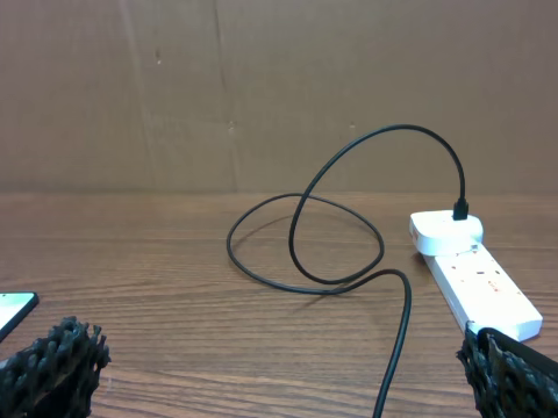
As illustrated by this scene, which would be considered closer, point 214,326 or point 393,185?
point 214,326

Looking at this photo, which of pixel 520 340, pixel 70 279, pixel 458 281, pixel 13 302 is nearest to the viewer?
pixel 520 340

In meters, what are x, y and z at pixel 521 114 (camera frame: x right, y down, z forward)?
(0.349, -0.136, 0.528)

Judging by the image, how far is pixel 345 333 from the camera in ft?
1.12

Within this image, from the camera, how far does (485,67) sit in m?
0.51

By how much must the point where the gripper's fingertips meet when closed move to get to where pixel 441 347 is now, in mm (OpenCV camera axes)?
(136, 84, 222)

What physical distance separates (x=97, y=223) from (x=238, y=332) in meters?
0.34

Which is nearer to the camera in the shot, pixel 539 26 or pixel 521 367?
pixel 521 367

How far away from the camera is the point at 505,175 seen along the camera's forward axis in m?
0.57

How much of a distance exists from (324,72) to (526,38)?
26.9cm

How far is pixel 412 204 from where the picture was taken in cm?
56.2

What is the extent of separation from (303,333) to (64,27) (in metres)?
0.57

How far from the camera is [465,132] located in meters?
0.55

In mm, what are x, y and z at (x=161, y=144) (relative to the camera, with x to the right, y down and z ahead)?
(-197, -108, 636)

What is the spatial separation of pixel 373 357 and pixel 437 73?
40.4 centimetres

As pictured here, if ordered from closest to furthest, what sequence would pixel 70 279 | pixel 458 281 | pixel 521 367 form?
pixel 521 367
pixel 458 281
pixel 70 279

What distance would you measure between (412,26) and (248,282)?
15.75 inches

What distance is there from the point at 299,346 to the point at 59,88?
1.872 ft

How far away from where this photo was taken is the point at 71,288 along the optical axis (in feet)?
1.42

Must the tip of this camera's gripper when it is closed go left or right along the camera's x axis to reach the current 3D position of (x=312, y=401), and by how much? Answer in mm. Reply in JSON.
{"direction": "right", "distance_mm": 22}

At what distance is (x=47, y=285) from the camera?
44.3cm

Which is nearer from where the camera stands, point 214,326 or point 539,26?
point 214,326

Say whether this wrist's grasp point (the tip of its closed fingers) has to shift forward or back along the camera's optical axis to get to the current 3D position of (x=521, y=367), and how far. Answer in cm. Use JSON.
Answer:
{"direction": "back", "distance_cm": 2.0}

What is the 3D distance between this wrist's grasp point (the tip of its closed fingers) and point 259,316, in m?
0.28

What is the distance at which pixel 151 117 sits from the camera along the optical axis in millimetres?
617

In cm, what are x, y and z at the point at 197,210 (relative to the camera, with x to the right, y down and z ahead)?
(-12.7, 0.3, 59.3)

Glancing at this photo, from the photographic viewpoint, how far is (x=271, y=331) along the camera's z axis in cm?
35.0
